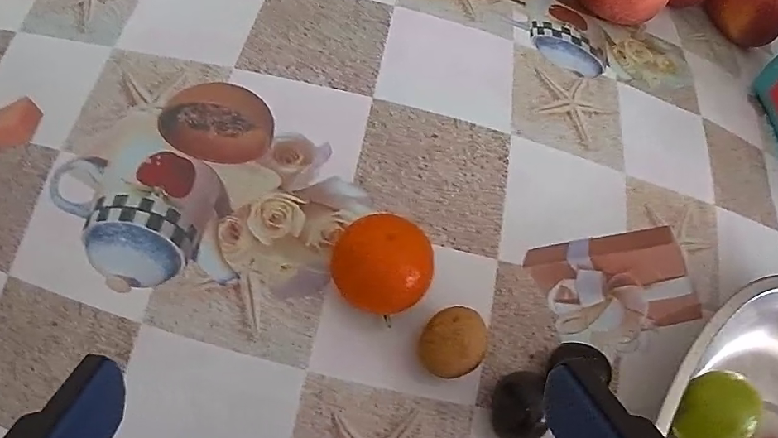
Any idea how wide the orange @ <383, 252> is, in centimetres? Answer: 3.5 cm
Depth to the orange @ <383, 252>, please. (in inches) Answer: 6.7 in
